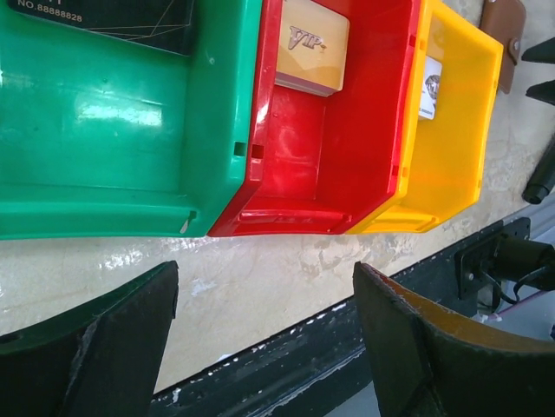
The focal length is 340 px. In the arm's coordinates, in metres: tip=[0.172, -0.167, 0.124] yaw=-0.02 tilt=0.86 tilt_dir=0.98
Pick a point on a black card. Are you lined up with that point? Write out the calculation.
Black card: pixel (159, 23)
Spot straight below the gripper: (206, 236)
Error right in the image ≈ -0.022 m
Error up in the image ≈ 0.120 m
Image right, in the arm's axes = (cos(yaw), sin(yaw)) = (cos(-0.02), sin(-0.02)) = (1.000, -0.020)
Image up, in the arm's axes = (-sin(yaw), cos(yaw)) = (0.020, 1.000)
Move = error right × image right + error up × image up = -0.022 × (1.000, -0.020) + 0.120 × (0.020, 1.000) = (-0.020, 0.120) m
New position = tip + move = (0.172, -0.167) + (-0.020, 0.120) = (0.152, -0.047) m
Distance to move = √((-0.020)² + 0.120²) = 0.122 m
Lined up (within 0.02 m)? 0.122 ≥ 0.02, so no
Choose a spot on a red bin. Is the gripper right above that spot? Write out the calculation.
Red bin: pixel (324, 154)
Spot straight below the gripper: (206, 236)
Error right in the image ≈ 0.116 m
Error up in the image ≈ 0.051 m
Image right, in the arm's axes = (cos(yaw), sin(yaw)) = (cos(-0.02), sin(-0.02)) = (1.000, -0.020)
Image up, in the arm's axes = (-sin(yaw), cos(yaw)) = (0.020, 1.000)
Move = error right × image right + error up × image up = 0.116 × (1.000, -0.020) + 0.051 × (0.020, 1.000) = (0.117, 0.049) m
New position = tip + move = (0.172, -0.167) + (0.117, 0.049) = (0.289, -0.118) m
Distance to move = √(0.117² + 0.049²) = 0.127 m
Lined up (within 0.02 m)? 0.127 ≥ 0.02, so no
